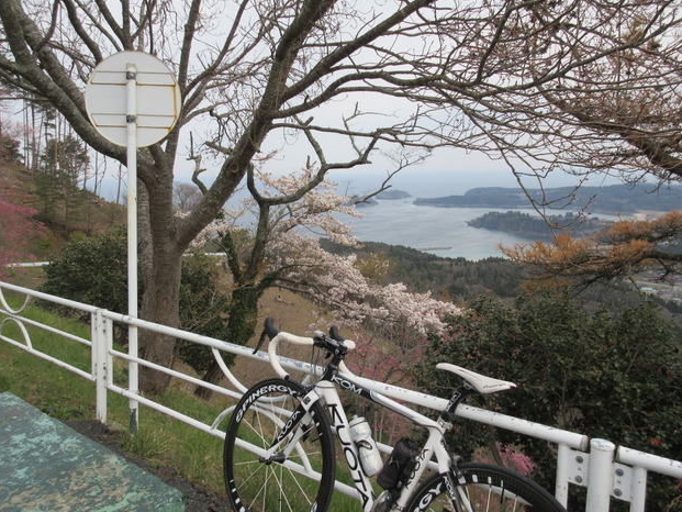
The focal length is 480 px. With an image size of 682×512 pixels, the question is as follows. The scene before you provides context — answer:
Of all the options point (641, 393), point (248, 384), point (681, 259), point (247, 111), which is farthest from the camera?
point (248, 384)

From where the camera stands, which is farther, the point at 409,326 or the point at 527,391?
the point at 409,326

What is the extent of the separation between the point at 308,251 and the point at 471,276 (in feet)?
27.6

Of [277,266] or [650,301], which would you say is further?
[277,266]

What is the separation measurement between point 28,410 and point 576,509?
486 cm

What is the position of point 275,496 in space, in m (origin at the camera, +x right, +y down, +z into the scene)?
(-0.38, 1.39, 2.76)

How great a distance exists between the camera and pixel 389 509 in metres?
1.89

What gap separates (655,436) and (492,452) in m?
1.69

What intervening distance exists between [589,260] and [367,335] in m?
6.85

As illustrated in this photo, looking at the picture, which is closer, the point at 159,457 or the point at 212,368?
the point at 159,457

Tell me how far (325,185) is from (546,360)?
11.6 meters

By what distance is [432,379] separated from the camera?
5.93 meters

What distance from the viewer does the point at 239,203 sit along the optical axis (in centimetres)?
1724

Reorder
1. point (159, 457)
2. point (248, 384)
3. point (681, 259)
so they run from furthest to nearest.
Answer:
point (248, 384), point (681, 259), point (159, 457)

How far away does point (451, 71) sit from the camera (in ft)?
13.8

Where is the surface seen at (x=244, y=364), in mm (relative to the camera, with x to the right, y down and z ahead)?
(-3361, 3762, 16573)

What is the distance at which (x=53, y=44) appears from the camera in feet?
22.4

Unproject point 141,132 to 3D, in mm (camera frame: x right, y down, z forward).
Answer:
(-1431, -884, 3415)

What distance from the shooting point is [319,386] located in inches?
85.7

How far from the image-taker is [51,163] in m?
32.7

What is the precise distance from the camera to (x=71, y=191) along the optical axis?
30.9 m

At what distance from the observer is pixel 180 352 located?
1228 centimetres

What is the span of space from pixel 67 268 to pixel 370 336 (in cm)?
834
